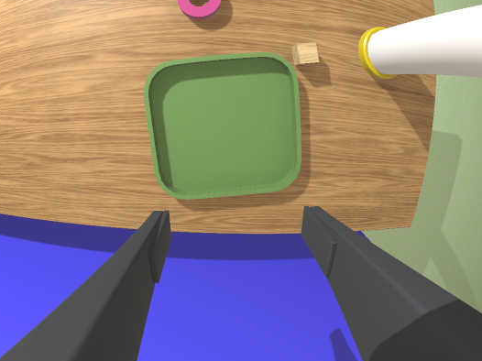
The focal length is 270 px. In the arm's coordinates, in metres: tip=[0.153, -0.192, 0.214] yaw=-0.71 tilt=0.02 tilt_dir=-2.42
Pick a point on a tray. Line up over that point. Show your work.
Tray: pixel (224, 125)
Where the gripper would land: (221, 132)
Error right in the image ≈ 0.004 m
Error up in the image ≈ 0.011 m
Image right, in the arm's axes = (cos(yaw), sin(yaw)) = (cos(-0.71), sin(-0.71)) = (0.758, -0.652)
Image up, in the arm's axes = (-sin(yaw), cos(yaw)) = (0.652, 0.758)
Move = error right * image right + error up * image up = 0.004 * (0.758, -0.652) + 0.011 * (0.652, 0.758) = (0.010, 0.006) m
New position = tip + move = (0.153, -0.192) + (0.010, 0.006) = (0.163, -0.186) m
Distance to move = sqrt(0.010^2 + 0.006^2) = 0.012 m
Lined up before moving (within 0.02 m)? 0.012 < 0.02, so yes
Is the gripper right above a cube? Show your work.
Cube: pixel (305, 53)
Where the gripper would land: (221, 132)
Error right in the image ≈ 0.125 m
Error up in the image ≈ 0.121 m
Image right, in the arm's axes = (cos(yaw), sin(yaw)) = (cos(-0.71), sin(-0.71)) = (0.758, -0.652)
Image up, in the arm's axes = (-sin(yaw), cos(yaw)) = (0.652, 0.758)
Move = error right * image right + error up * image up = 0.125 * (0.758, -0.652) + 0.121 * (0.652, 0.758) = (0.174, 0.010) m
New position = tip + move = (0.153, -0.192) + (0.174, 0.010) = (0.327, -0.182) m
Distance to move = sqrt(0.174^2 + 0.010^2) = 0.174 m
Lined up (within 0.02 m)? 0.174 >= 0.02, so no
